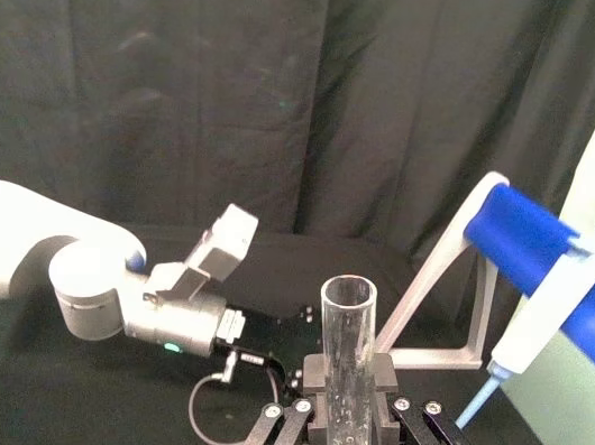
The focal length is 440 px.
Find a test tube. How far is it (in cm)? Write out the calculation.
Location: (349, 296)
Endpoints: (325, 365), (372, 365)
Apparent size = 372 − 325 = 47 px
Actual size ≈ 1.7 cm
Distance = focal length × actual size / apparent size = 440 × 1.7 / 47 = 15.9 cm
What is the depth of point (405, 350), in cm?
59.4
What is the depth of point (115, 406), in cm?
44.4
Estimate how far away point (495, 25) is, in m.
0.708
